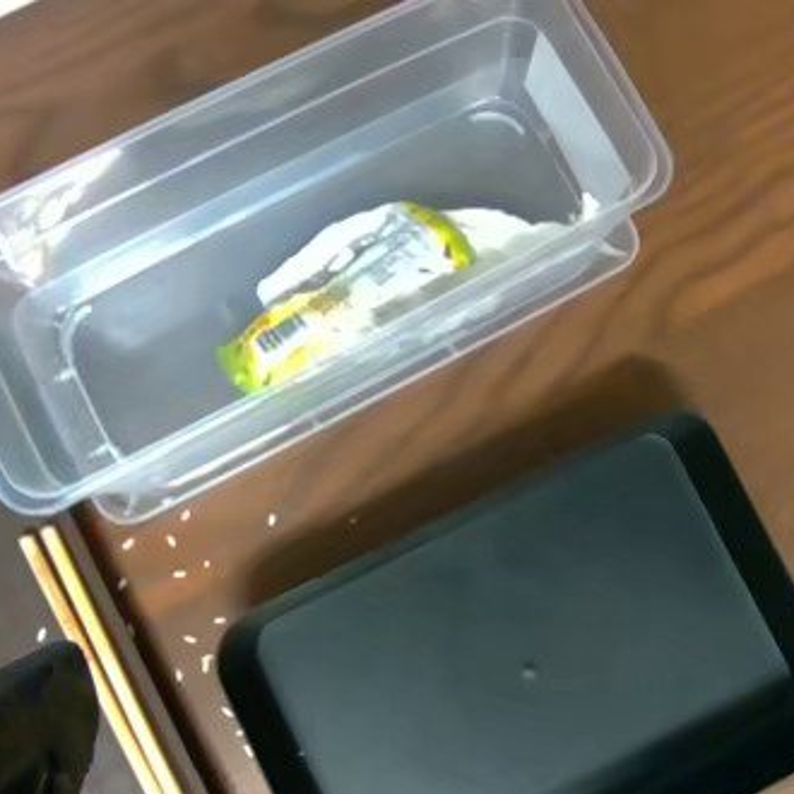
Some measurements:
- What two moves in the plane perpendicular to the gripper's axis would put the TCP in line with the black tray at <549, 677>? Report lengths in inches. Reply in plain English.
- The alignment correction needed for the black tray at <549, 677> in the gripper frame is 1.6 inches to the right and 8.5 inches down.
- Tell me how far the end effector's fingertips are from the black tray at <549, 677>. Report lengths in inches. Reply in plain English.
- Measured from the fingertips, the black tray at <549, 677> is 13.0 inches away.
